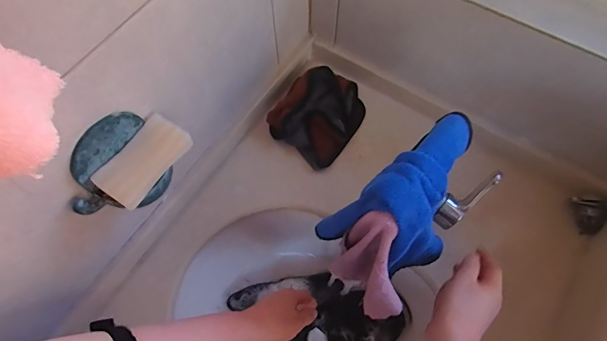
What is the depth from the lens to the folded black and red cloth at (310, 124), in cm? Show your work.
Edge pixels: (354, 81), (300, 153)
True span parallel to the image plane ≈ 15.1 cm
Apparent span = √((354 − 300)² + (153 − 81)²) = 90 px
Focal length ≈ 390 px
Distance = focal length × true span / apparent span = 390 × 15.1 / 90 = 65.4 cm
